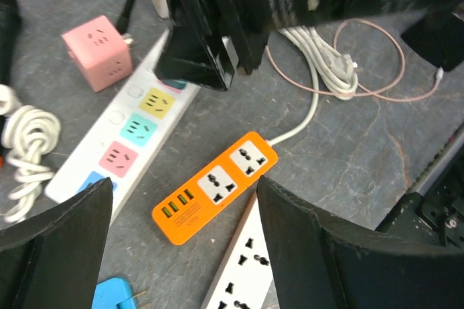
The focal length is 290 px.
Which way would a fan aimed from the orange power strip at the pink socket cube near column 96, row 47 push the air, right or left as seen by the camera?
Answer:
Left
Nudge the orange power strip a little leftward in the picture: are the pink socket cube near column 96, row 47 and the orange power strip then closer together or further apart?
Answer:
Closer together
After applying np.flipud to the image, which would appear higher, the pink socket cube near column 96, row 47 or the orange power strip?
Answer:
The orange power strip
